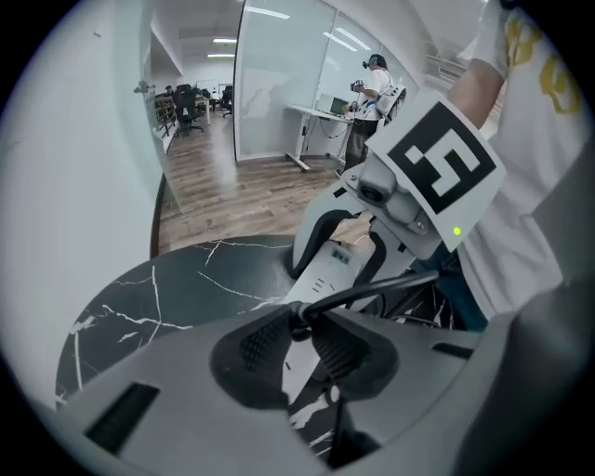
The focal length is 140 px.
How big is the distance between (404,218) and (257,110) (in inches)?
80.48

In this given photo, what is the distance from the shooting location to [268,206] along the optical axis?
4.255 ft

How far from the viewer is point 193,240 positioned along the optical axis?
93.9 centimetres

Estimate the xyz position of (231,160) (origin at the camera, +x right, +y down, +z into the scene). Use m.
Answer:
(-0.902, -1.082, 1.696)

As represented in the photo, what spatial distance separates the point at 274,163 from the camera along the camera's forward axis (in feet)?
6.040

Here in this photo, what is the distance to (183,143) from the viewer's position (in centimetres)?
189.2

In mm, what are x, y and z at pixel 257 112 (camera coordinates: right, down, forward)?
(-487, -1530, 1336)

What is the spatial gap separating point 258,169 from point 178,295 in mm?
1837

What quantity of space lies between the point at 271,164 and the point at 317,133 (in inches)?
34.89

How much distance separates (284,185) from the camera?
61.09 inches

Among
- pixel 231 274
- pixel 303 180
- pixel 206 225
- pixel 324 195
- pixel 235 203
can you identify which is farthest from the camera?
pixel 303 180

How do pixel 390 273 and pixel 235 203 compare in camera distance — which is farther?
pixel 235 203

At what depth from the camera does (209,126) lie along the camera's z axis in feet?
8.219

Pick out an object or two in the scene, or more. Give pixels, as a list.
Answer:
- standing person (371, 93)

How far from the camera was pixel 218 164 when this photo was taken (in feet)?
5.218

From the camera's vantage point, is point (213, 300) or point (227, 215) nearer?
point (213, 300)

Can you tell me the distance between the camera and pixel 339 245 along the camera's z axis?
177 mm

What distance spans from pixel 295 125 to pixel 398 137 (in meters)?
2.251
